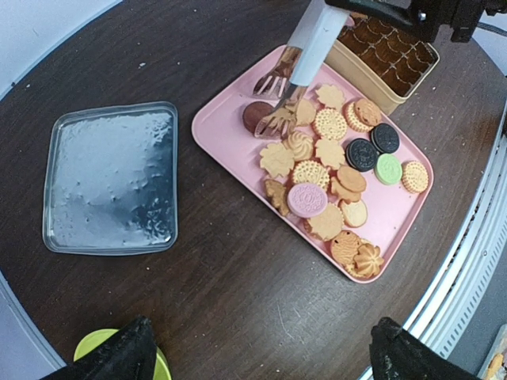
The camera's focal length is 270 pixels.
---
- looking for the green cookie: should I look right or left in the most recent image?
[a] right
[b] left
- a
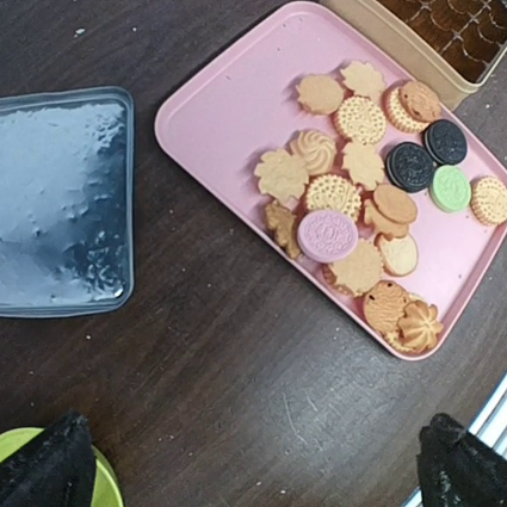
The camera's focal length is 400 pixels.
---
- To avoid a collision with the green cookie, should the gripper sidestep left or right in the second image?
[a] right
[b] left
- b
